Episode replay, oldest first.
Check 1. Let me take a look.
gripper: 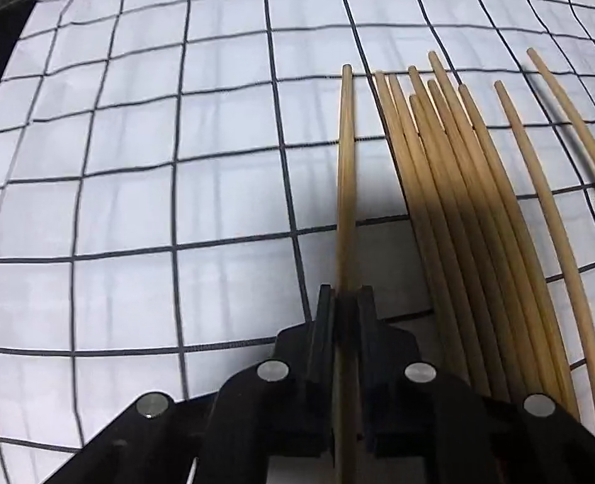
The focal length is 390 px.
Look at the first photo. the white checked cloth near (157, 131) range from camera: 16.7 cm
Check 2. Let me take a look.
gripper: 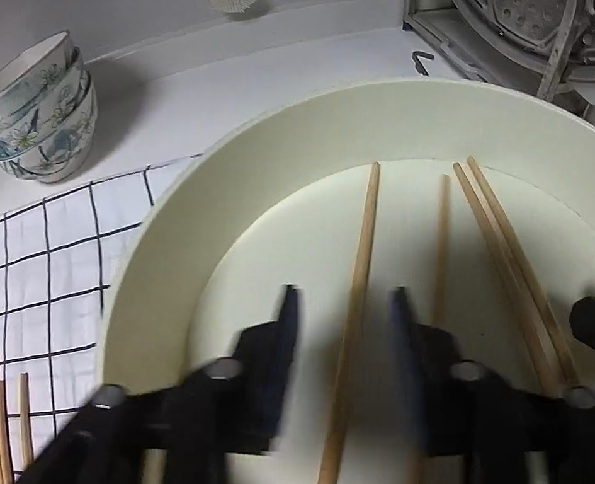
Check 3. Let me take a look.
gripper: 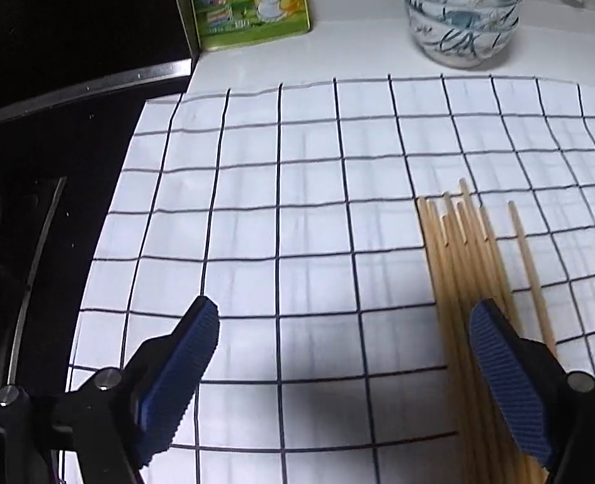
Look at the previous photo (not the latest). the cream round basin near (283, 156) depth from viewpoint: 20.8 cm
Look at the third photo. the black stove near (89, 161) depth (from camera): 32.1 cm
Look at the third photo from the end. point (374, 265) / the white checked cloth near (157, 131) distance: 11.4 cm
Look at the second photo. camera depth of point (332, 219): 21.9 cm
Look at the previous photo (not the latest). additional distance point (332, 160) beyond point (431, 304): 3.9 cm
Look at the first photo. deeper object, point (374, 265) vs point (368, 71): point (368, 71)
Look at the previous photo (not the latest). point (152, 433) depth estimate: 7.8 cm
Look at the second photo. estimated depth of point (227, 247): 21.2 cm
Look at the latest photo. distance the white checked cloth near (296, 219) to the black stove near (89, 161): 21.4 cm
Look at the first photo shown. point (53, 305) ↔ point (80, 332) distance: 1.8 cm
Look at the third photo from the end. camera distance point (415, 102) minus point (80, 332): 3.4 cm
